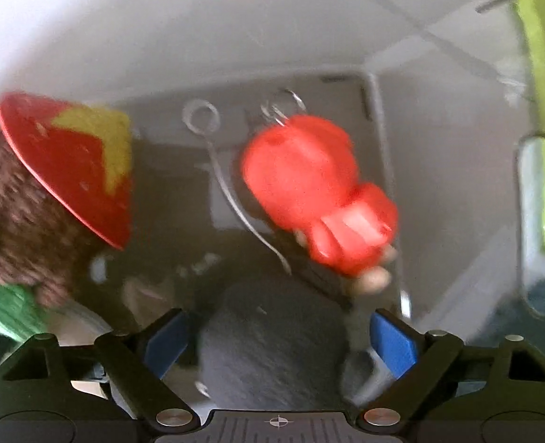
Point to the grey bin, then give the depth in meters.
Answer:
[376, 117], 0.272 meters

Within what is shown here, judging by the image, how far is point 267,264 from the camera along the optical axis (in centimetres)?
25.5

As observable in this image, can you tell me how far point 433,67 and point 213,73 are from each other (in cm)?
20.4

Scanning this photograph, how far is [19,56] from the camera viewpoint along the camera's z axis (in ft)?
0.61

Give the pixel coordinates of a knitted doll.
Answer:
(41,202)

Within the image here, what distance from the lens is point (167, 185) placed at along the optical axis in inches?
9.09

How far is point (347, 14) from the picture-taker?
0.840 feet

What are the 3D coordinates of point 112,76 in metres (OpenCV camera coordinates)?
(-0.111, -0.101, 0.212)

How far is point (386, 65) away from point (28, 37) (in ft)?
0.94

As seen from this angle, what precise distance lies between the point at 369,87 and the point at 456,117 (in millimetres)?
103

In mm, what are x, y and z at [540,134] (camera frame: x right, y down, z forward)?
(339, -112, 342)

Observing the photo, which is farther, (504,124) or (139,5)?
(504,124)

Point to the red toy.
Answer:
[317, 190]

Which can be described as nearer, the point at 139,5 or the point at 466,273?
the point at 139,5

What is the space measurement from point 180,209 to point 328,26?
0.605ft

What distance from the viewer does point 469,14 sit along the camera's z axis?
296 millimetres

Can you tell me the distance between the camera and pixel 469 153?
1.004 ft

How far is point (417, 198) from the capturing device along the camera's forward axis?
291 mm

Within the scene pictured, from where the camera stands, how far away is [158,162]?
8.95 inches

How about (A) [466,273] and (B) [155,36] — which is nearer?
(B) [155,36]
